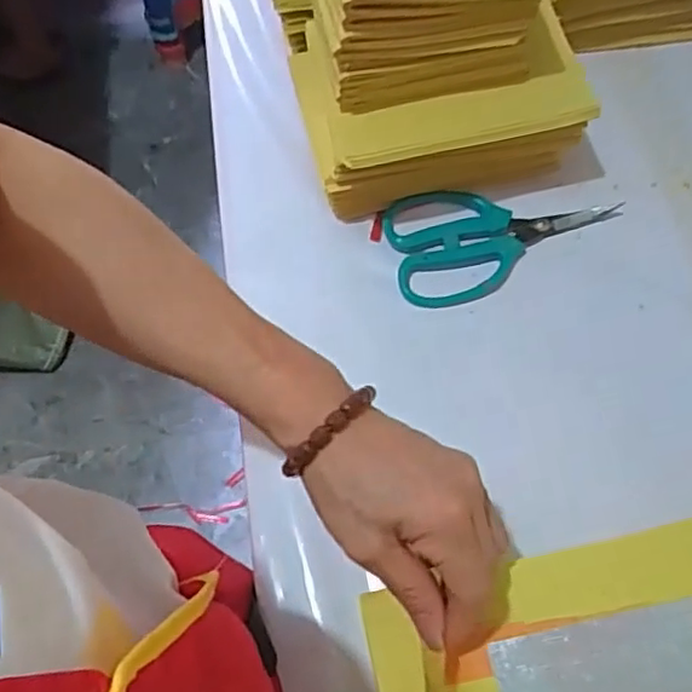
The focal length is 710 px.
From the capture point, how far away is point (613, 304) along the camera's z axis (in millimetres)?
475

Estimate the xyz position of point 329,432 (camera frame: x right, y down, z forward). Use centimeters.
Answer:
(-0.7, 3.7, 30.6)

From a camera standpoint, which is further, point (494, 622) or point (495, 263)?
point (495, 263)

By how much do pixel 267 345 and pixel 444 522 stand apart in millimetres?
108

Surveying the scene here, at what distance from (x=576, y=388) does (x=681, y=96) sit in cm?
23.2

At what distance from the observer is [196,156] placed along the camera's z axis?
70.73 inches

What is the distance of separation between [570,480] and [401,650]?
0.709 ft

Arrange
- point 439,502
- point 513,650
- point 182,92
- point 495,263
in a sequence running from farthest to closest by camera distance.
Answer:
point 182,92
point 495,263
point 513,650
point 439,502

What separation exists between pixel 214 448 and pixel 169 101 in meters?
0.921

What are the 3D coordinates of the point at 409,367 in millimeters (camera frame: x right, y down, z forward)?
(44, 15, 499)

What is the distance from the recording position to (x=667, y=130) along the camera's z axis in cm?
50.8

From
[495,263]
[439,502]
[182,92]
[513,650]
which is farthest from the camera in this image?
[182,92]

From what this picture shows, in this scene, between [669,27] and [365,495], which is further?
[669,27]

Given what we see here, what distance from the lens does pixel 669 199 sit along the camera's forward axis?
1.596ft

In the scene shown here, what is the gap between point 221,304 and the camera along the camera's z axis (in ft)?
1.051

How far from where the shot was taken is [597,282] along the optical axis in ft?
1.560

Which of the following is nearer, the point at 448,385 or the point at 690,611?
the point at 690,611

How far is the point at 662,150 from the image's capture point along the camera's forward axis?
0.500 m

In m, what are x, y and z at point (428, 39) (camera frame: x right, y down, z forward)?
(0.047, -0.173, 0.403)

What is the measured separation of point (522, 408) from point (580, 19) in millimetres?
286

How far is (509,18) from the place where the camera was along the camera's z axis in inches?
15.86

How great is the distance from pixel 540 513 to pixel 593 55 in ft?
1.141

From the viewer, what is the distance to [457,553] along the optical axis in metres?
0.291
